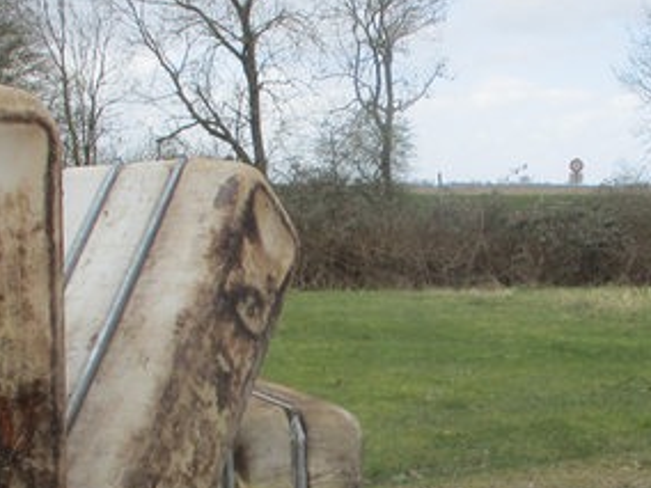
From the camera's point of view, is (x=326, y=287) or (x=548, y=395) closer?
(x=548, y=395)

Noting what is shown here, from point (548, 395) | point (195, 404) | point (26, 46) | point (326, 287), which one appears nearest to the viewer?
point (195, 404)

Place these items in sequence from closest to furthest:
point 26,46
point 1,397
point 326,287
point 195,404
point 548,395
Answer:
point 1,397 < point 195,404 < point 548,395 < point 326,287 < point 26,46

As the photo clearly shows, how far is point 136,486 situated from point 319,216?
23.6 m

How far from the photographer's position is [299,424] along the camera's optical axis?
5125 millimetres

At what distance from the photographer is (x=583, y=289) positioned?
24056mm

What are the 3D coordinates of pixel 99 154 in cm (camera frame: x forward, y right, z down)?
(3466, -551, -216)

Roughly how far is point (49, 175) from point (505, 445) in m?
4.51

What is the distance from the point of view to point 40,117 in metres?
3.68

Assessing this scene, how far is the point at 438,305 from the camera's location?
1958 centimetres

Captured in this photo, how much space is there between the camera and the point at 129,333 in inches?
174

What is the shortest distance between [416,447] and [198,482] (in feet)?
11.3

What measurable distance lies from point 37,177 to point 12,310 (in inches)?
14.1

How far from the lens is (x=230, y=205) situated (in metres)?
4.73

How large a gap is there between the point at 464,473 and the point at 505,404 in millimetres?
2456

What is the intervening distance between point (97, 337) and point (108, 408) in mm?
292

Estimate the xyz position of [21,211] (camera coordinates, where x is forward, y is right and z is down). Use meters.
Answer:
(3.61, -0.77, -0.08)

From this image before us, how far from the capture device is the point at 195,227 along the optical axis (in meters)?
4.69

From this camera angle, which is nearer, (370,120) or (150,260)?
(150,260)

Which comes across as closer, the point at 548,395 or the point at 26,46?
the point at 548,395

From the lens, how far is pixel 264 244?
4.80 meters

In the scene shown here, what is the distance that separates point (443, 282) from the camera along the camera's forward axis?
2623cm

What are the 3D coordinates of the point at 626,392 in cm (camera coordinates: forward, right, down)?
(982, 220, 109)
